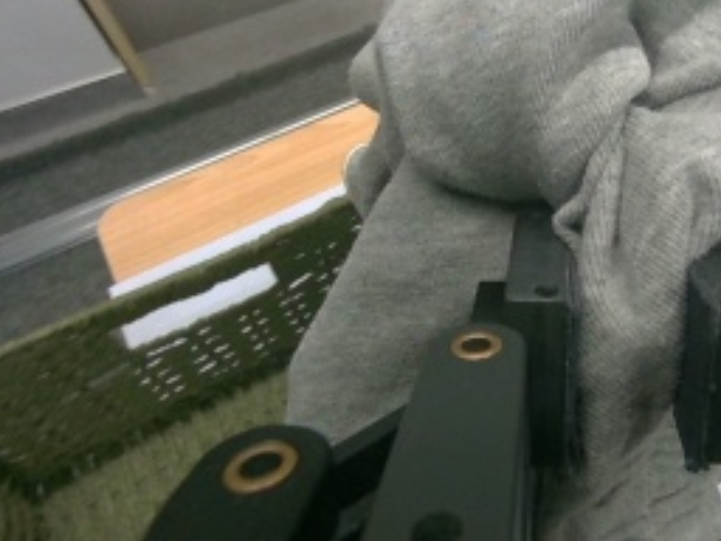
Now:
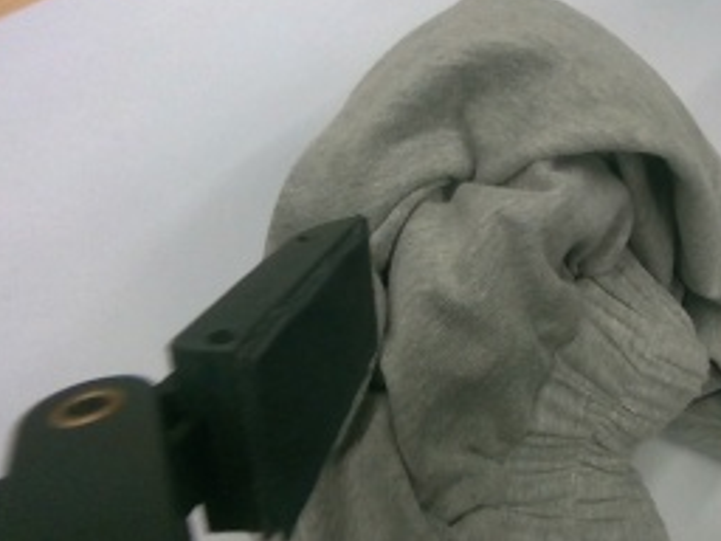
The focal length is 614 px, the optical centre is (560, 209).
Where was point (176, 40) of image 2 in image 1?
hidden
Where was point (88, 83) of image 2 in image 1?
hidden
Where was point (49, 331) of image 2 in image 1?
hidden
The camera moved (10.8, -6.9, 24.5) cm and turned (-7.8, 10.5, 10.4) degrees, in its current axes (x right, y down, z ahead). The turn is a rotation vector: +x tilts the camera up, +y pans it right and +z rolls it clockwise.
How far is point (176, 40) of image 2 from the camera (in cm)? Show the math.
Match in image 1: hidden, so can't triangulate
Estimated depth ~ 29.9 cm
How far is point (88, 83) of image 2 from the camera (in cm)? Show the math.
Match in image 1: hidden, so can't triangulate
Estimated depth ~ 28.0 cm
